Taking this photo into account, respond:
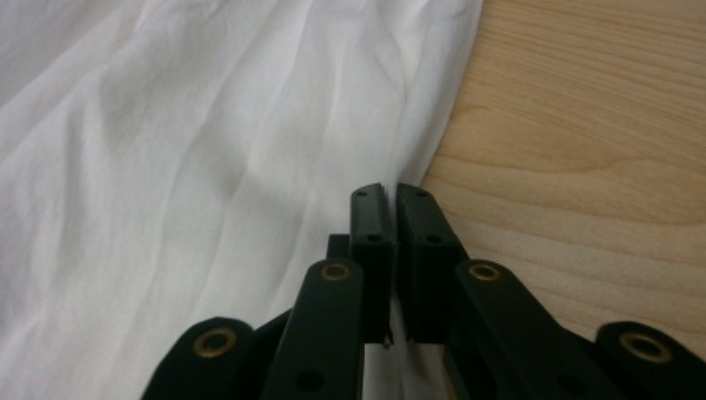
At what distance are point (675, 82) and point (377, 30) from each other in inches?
4.65

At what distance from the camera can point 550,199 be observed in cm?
12.5

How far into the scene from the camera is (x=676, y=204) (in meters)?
0.12

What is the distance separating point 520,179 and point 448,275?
69mm

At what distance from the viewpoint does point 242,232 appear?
0.431 feet

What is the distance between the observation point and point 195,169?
15.1 cm

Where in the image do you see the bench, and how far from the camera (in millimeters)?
(583, 125), 133 millimeters

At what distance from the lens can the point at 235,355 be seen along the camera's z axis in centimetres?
5.6

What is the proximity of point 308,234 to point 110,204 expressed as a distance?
0.10 m

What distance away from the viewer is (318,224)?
4.93 inches

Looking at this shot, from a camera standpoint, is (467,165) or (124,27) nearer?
(467,165)

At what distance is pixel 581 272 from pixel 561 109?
6.2 centimetres

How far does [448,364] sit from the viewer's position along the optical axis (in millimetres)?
76

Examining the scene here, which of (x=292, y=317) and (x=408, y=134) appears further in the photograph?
(x=408, y=134)

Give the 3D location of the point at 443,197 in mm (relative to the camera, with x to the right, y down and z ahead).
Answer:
(33, -1, 131)

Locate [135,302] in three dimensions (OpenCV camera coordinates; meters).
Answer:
(-0.079, 0.038, 0.131)

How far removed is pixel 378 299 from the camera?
0.08 meters
